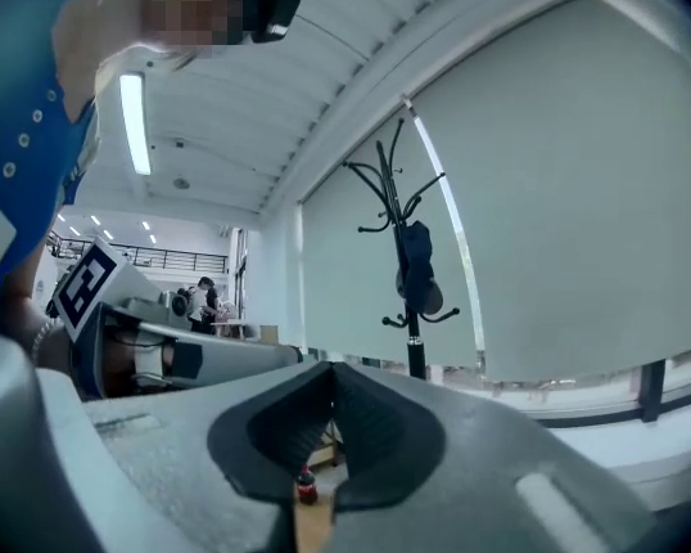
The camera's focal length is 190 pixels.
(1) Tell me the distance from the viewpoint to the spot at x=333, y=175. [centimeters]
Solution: 177.6 centimeters.
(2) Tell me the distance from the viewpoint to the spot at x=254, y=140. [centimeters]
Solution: 158.3 centimeters.
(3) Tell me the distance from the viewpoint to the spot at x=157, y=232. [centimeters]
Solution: 405.4 centimeters.
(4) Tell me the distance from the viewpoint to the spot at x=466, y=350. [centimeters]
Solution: 83.1 centimeters.
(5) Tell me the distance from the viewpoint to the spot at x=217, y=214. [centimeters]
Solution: 245.4 centimeters.
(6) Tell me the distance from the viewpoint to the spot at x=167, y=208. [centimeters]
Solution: 200.3 centimeters.
